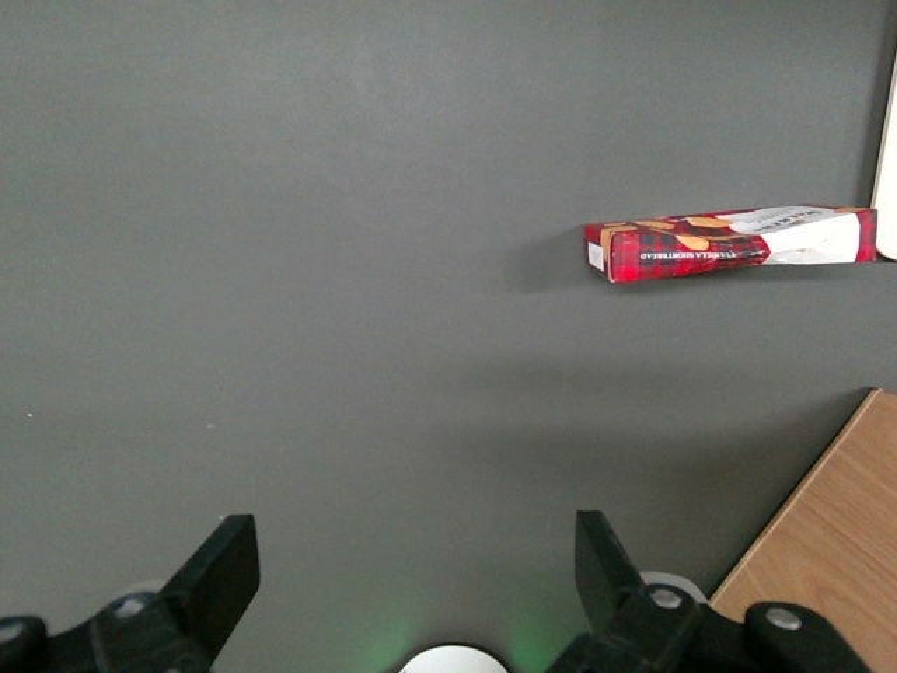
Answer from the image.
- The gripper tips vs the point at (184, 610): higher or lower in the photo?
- higher
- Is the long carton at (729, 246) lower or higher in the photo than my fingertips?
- higher
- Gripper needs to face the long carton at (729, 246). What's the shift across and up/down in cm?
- right: 23.1 centimeters, up: 8.4 centimeters
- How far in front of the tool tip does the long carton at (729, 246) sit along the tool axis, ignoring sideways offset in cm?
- 27.9 centimeters
